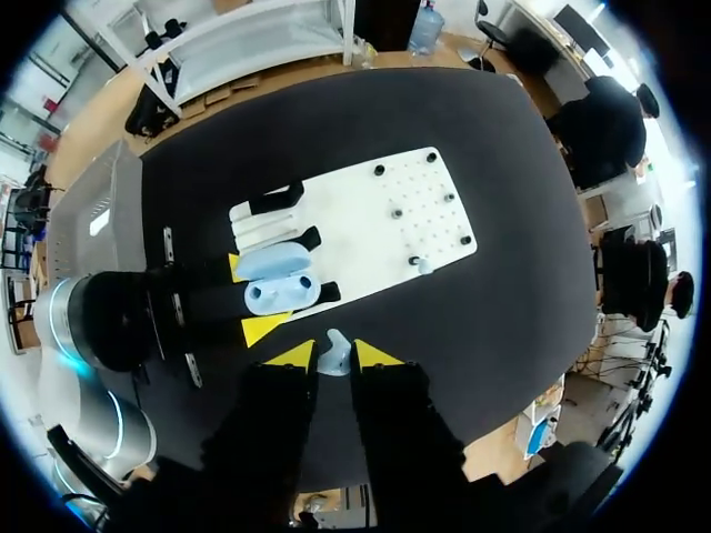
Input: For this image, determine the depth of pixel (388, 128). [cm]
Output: 29.5 centimeters
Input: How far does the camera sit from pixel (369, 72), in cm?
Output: 30.4 centimeters
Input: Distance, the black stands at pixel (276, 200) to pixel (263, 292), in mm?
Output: 146 millimeters
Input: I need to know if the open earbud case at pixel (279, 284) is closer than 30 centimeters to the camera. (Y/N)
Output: Y
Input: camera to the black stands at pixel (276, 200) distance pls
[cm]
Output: 25.7 centimeters
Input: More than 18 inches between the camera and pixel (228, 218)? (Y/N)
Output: N
